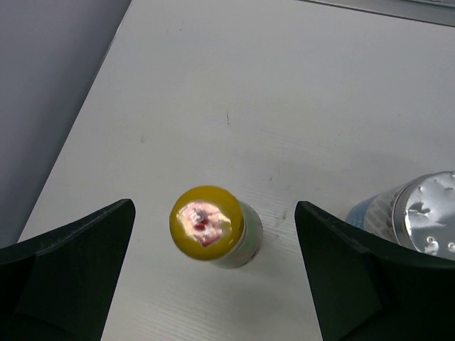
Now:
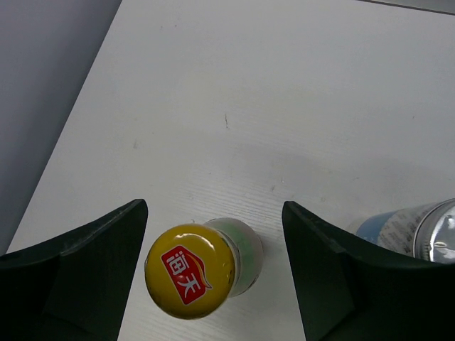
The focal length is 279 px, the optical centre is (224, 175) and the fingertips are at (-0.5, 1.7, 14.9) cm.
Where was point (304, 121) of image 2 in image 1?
[301, 119]
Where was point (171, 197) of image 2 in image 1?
[173, 190]
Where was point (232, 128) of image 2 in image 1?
[233, 124]
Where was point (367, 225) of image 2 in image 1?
[357, 208]
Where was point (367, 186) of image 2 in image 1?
[358, 177]
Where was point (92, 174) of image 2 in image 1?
[96, 173]
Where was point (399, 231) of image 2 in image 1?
[382, 208]
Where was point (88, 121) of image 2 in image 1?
[93, 123]
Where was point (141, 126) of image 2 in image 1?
[145, 125]
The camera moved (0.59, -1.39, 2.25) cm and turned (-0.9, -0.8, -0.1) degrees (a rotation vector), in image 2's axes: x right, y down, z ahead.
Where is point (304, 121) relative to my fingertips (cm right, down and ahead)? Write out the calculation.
Same point in image 1: (301, 119)
Lens distortion: small
With the camera's turn undone = (301, 119) rotated by (0.9, 0.8, 0.1) degrees = (306, 114)
Parallax in y = 114 - 121 = -7 px, too small to triangulate
Depth ~ 30.1 cm
Right of the camera = (x - centre x) * depth / focal length = (304 - 224) * 30.1 / 279 = 8.6 cm
Down from the camera = (y - centre y) * depth / focal length = (121 - 175) * 30.1 / 279 = -5.8 cm
From the fingertips = (right, down, depth) - fingertips = (8.6, -5.8, 30.1) - (-0.5, 1.7, 14.9) = (9.1, -7.5, 15.2) cm
Between the fingers? no
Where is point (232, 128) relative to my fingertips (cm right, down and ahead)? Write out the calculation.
Same point in image 1: (233, 124)
Lens distortion: small
With the camera's turn undone = (233, 124) rotated by (0.9, 0.8, 0.1) degrees = (237, 119)
Parallax in y = 119 - 128 = -9 px, too small to triangulate
Depth ~ 30.9 cm
Right of the camera = (x - centre x) * depth / focal length = (232 - 224) * 30.9 / 279 = 0.9 cm
Down from the camera = (y - centre y) * depth / focal length = (128 - 175) * 30.9 / 279 = -5.2 cm
From the fingertips = (right, down, depth) - fingertips = (0.9, -5.2, 30.9) - (-0.5, 1.7, 14.9) = (1.4, -6.9, 16.0) cm
Between the fingers? no
